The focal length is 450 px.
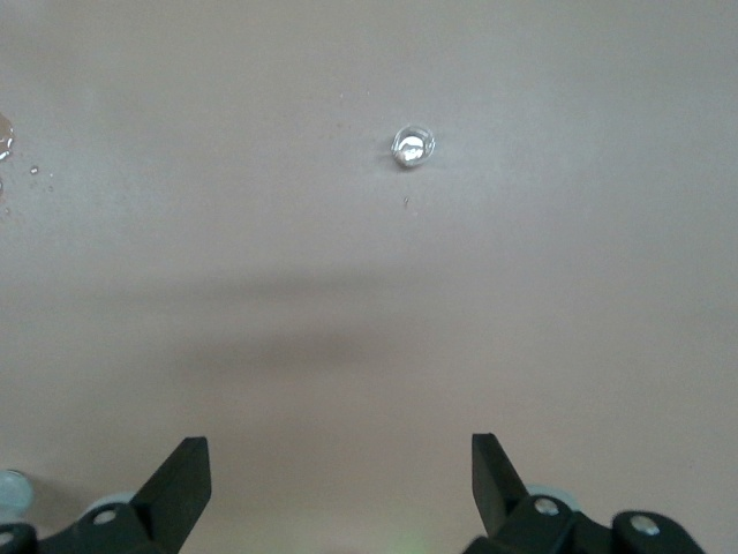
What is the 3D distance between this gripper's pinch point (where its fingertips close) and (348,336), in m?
0.475

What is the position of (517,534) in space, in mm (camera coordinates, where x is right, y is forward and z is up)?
(33, 100, -58)

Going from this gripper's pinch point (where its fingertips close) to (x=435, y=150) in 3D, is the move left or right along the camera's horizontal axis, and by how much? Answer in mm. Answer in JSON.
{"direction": "right", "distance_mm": 95}

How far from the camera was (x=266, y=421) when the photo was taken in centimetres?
66.2

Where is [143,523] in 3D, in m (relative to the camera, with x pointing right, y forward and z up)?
(-0.058, 0.113, -0.062)

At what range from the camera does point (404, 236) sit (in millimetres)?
614

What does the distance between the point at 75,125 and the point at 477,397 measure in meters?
0.677

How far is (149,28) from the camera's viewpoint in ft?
1.902

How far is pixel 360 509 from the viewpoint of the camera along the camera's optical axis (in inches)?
26.84

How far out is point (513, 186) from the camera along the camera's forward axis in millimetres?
598

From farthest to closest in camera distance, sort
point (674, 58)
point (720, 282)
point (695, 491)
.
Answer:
point (695, 491) > point (720, 282) > point (674, 58)

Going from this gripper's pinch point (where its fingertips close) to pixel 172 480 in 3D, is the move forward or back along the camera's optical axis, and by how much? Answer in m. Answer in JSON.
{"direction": "back", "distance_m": 0.042}

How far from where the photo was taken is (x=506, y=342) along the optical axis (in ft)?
2.075

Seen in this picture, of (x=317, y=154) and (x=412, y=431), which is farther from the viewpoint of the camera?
(x=412, y=431)

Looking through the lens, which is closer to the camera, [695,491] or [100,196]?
[100,196]

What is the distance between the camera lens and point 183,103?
0.594 m

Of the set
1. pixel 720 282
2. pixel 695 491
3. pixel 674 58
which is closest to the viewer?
pixel 674 58

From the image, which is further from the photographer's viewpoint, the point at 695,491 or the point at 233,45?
the point at 695,491

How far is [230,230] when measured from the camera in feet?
2.029

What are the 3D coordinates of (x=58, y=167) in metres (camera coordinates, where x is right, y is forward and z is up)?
(-0.434, 0.611, 0.153)

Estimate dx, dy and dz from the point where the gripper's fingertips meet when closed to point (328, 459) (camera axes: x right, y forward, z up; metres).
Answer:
(-0.055, 0.505, -0.212)

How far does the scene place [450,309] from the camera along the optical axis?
62.8 centimetres

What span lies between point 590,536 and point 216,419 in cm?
64.7

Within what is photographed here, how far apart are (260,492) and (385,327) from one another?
12.82 inches

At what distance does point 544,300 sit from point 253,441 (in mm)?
473

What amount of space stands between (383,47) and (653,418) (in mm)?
643

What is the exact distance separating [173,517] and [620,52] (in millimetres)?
683
